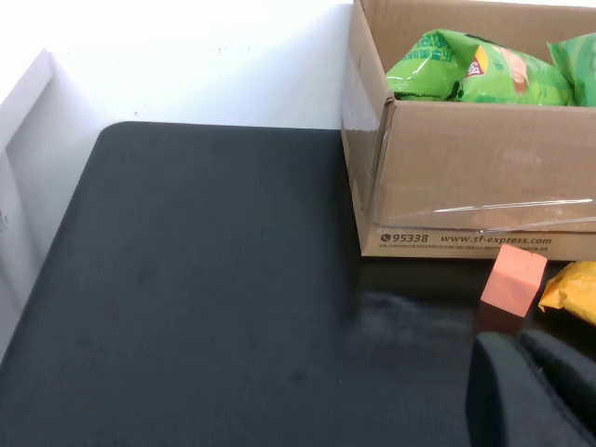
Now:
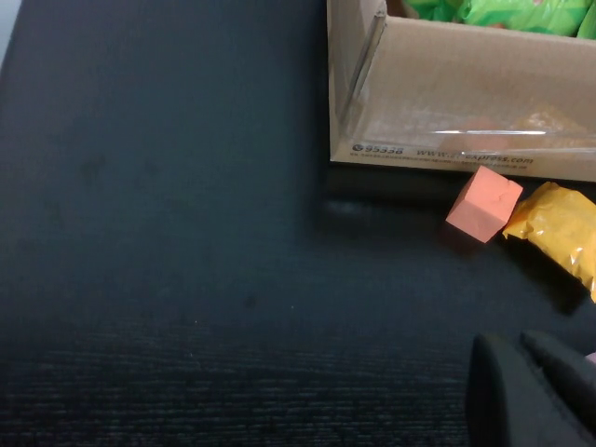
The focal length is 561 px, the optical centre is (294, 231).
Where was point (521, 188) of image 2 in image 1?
[545, 259]
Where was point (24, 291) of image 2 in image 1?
[79, 377]
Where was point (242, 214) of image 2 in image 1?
[283, 302]
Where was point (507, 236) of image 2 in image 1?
[543, 308]
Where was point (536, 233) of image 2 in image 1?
[571, 299]
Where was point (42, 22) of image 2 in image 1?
[103, 172]
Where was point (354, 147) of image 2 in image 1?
[382, 237]
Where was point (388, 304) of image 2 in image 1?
[437, 374]
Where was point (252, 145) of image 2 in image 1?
[288, 248]
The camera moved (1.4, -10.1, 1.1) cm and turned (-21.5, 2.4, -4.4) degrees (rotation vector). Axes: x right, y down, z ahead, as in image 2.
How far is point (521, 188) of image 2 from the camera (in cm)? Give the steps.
Match in image 1: (545, 259)
Lens distortion: small
With the camera's turn undone = (545, 259) rotated by (21.5, -2.4, 4.4) degrees = (533, 63)
Shift in y = 63 - 188 = -125 px
Pixels from centre = 63 - 231 = -168 px
Depth = (focal length * move down - pixels from centre * move ahead) / shift = (561 * (-10.1) - (-168) * 1.1) / (-125) = (-5666.1 - (-184.8)) / (-125) = -5481.3 / (-125) = 43.9 cm
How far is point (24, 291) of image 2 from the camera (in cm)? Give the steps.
Match in image 1: (79, 377)
Lens distortion: small
With the camera's turn undone = (79, 377) rotated by (21.5, -2.4, 4.4) degrees = (54, 146)
Shift in y = 146 - 291 = -145 px
Pixels from centre = 146 - 231 = -85 px
Depth = (focal length * move down - pixels from centre * move ahead) / shift = (561 * (-10.1) - (-85) * 1.1) / (-145) = (-5666.1 - (-93.5)) / (-145) = -5572.6 / (-145) = 38.4 cm
